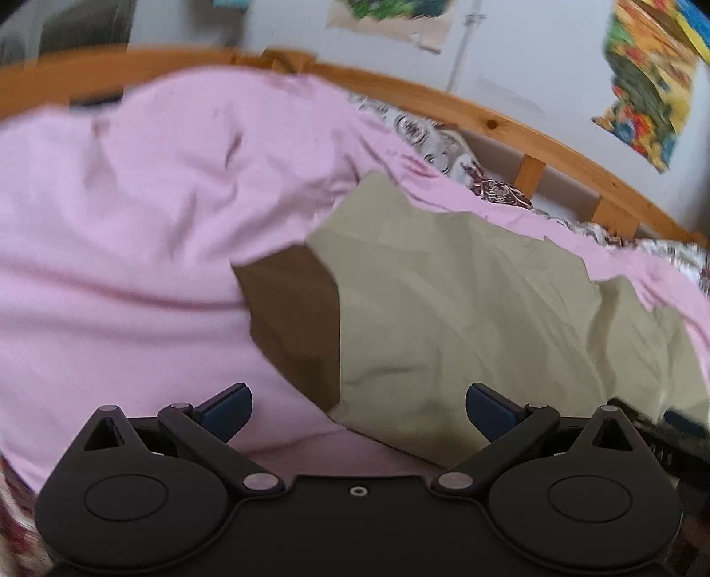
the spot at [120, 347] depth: 14cm
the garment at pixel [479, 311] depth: 26cm
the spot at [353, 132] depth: 41cm
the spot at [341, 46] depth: 59cm
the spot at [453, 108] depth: 53cm
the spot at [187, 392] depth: 15cm
